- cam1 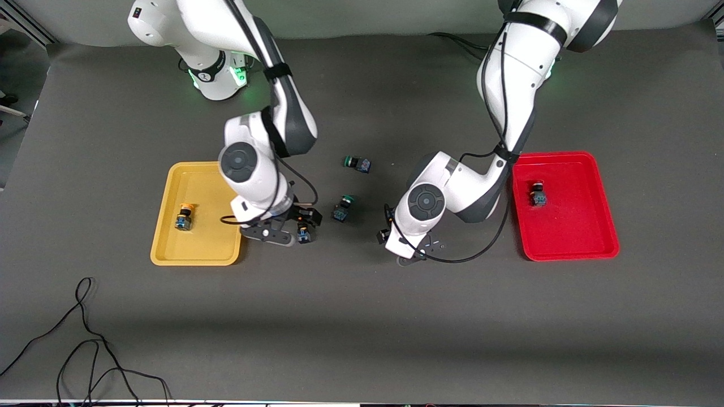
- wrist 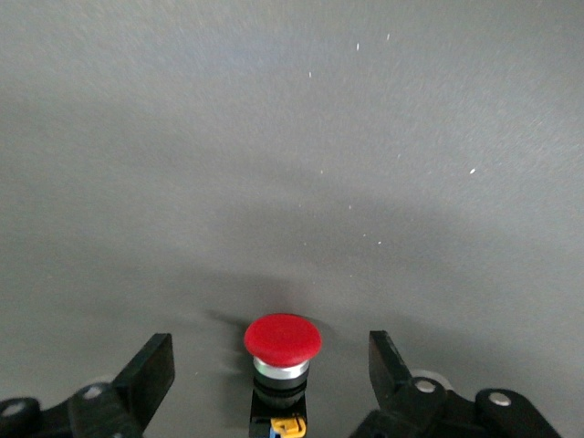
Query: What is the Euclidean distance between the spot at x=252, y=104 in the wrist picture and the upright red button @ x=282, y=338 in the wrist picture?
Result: 11.5 cm
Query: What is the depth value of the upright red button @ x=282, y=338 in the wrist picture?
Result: 17.7 cm
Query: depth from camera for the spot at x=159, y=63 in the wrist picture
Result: 16.0 cm
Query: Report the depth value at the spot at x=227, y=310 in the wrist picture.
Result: 19.5 cm
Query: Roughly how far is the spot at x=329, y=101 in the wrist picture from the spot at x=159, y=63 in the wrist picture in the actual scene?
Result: 8.0 cm
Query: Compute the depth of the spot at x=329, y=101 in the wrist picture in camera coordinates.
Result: 16.7 cm
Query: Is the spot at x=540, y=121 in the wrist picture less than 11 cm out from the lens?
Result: no
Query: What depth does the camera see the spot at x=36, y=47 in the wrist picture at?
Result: 15.7 cm
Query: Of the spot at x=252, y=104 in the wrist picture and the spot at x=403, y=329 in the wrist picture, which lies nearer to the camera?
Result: the spot at x=252, y=104 in the wrist picture
